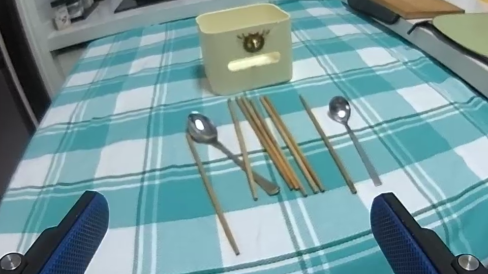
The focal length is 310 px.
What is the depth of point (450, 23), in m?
0.58
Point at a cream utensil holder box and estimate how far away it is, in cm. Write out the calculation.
Location: (246, 52)
Opposite edges: (202, 57), (291, 40)
Size in pixels = sqrt((291 - 202)^2 + (57 - 40)^2) = 91 px
Physical size: about 16.1 cm
Depth = focal length * physical size / size in pixels = 310 * 16.1 / 91 = 54.8 cm
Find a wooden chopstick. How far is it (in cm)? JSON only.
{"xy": [215, 203], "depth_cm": 36.6}
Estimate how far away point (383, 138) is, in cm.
42.7
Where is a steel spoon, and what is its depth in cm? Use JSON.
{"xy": [202, 128], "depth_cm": 47.4}
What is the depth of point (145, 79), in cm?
66.7
